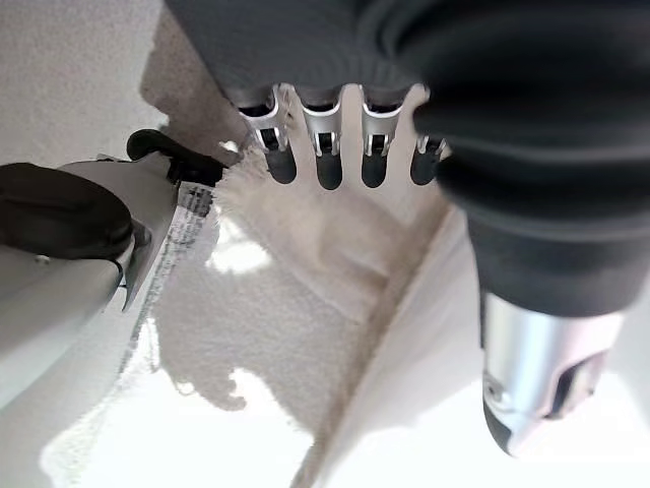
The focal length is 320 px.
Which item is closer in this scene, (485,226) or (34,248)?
(485,226)

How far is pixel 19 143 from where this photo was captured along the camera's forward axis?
1.895 feet

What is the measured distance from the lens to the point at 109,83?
1.778ft

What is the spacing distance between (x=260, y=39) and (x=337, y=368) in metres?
0.260

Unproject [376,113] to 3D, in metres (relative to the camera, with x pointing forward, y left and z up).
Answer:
(0.145, -0.020, 0.068)

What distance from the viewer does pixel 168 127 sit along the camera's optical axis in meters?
0.551

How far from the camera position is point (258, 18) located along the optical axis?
0.063 metres

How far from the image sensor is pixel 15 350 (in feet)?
0.531

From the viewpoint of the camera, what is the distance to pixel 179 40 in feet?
1.709

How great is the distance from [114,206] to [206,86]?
369mm

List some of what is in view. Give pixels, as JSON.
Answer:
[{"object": "fringed cloth", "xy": [306, 255]}]

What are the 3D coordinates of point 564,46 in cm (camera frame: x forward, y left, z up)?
(4.3, -3.1, 2.9)

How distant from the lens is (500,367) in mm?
84

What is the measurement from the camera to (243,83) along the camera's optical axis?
0.290ft

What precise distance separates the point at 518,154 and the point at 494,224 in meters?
0.016

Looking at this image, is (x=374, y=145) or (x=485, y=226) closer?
(x=485, y=226)

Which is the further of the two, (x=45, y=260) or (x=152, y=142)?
(x=152, y=142)

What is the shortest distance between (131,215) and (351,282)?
206mm
